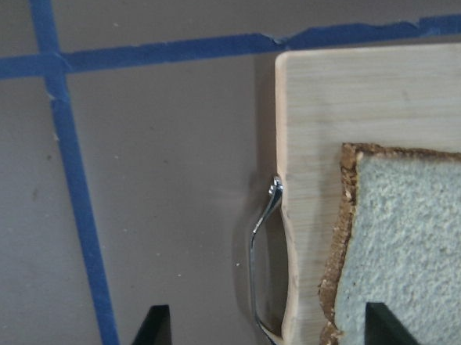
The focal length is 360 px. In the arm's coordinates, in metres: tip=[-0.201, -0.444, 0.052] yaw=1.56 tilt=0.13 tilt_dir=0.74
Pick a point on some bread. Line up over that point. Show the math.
Bread: at (410, 245)
Where the gripper would land: (251, 269)
Gap right in the image ≈ 0.077 m
Gap up in the image ≈ 0.022 m
Image right, in the arm's axes = (cos(yaw), sin(yaw)) = (cos(1.56), sin(1.56)) = (0.011, 1.000)
Image up, in the arm's axes = (-sin(yaw), cos(yaw)) = (-1.000, 0.011)
Move = gap right × image right + gap up × image up = 0.077 × (0.011, 1.000) + 0.022 × (-1.000, 0.011) = (-0.021, 0.077) m
New position = tip + move = (-0.201, -0.444) + (-0.021, 0.077) = (-0.222, -0.367) m
Distance to move = √((-0.021)² + 0.077²) = 0.080 m
Lined up before the move (within 0.02 m)? 0.080 ≥ 0.02, so no
